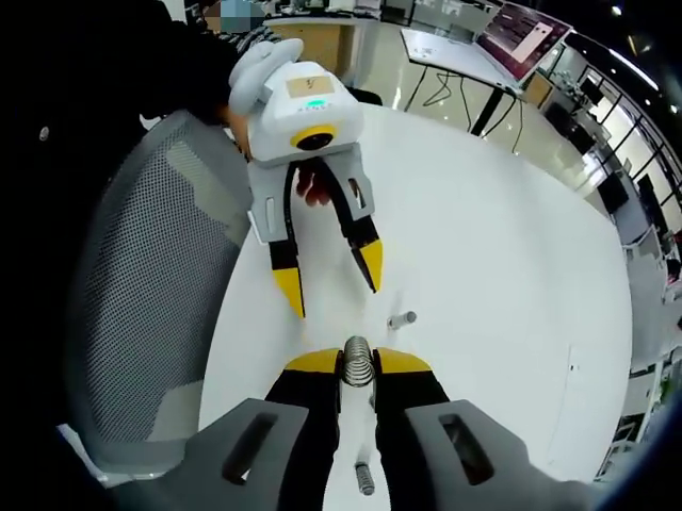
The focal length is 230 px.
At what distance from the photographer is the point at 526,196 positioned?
35.7cm

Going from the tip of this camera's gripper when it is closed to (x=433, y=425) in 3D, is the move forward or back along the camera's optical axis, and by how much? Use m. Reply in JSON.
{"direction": "back", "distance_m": 0.081}

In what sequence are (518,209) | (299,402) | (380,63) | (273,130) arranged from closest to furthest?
(299,402), (273,130), (518,209), (380,63)

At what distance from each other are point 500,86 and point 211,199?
551 mm

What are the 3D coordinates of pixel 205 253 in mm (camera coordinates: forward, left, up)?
(233, 174, -2)

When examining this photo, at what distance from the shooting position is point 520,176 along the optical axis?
0.382 meters

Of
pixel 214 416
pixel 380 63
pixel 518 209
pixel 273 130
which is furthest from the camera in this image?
pixel 380 63

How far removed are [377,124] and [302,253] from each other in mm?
298

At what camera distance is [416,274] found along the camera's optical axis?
0.269 meters

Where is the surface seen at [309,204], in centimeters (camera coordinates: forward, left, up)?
(22.3, 4.1, 4.8)

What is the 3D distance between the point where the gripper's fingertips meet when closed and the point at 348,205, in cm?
11.3

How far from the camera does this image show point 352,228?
0.606 feet

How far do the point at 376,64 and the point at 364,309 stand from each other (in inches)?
115.32

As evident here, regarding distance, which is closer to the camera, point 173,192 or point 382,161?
point 173,192

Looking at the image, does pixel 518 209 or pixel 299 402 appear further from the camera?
pixel 518 209

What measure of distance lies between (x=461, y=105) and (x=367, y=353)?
2.475 m

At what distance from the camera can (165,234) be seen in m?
0.178

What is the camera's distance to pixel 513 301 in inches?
10.36

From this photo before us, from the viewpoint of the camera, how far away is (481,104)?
1.804 metres

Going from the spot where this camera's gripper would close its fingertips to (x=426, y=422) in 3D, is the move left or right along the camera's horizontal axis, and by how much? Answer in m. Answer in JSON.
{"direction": "right", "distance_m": 0.017}

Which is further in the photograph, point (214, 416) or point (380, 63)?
point (380, 63)

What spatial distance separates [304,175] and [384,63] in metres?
2.917

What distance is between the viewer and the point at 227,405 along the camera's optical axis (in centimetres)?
18.5

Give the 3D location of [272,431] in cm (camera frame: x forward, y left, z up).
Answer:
(4.3, 2.1, -4.8)

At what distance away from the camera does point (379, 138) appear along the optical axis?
0.366m

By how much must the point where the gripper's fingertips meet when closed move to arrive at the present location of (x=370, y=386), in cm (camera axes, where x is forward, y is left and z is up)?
(8.6, -1.8, -8.3)

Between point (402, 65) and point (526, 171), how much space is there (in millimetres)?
2673
